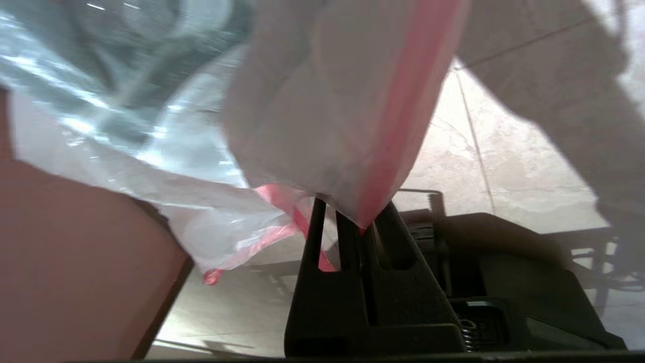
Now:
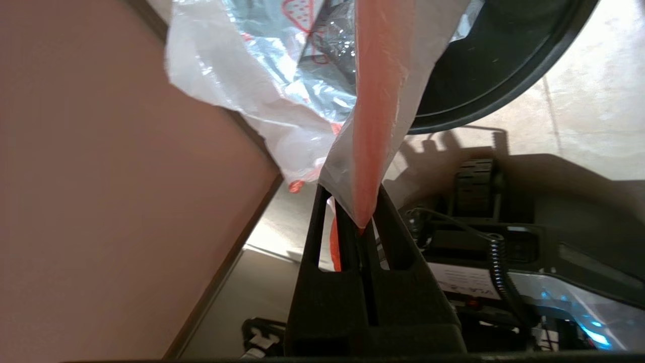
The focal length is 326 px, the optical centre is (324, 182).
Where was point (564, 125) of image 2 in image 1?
[495, 184]
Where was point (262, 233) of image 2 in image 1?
[173, 324]
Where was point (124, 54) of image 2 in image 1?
out of view
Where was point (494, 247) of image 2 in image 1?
[465, 333]
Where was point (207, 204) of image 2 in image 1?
[86, 315]
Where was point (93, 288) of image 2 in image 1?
out of view
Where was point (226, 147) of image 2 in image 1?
[116, 232]
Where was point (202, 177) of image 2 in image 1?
[78, 278]
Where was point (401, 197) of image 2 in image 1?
[336, 268]
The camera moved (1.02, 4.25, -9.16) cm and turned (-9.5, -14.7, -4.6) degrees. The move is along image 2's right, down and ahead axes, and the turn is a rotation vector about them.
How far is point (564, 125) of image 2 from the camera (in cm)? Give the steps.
Same point in image 1: (495, 184)
Lens distortion: small
With the camera's turn undone = (495, 184) rotated by (9.5, 14.7, 4.6) degrees = (626, 145)
Shift in x = 626 - 564 = 62 px
Pixels from centre = 626 - 324 = 302 px
Depth = (focal length * move right - pixels from centre * move ahead) / shift = (326 * 1.02 - 302 * (-9.16)) / 62 = (332.52 - (-2766.32)) / 62 = 3098.84 / 62 = 50.0 cm
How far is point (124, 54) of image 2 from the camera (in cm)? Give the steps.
Same point in image 1: out of view, so can't triangulate
Estimated depth: about 60.7 cm
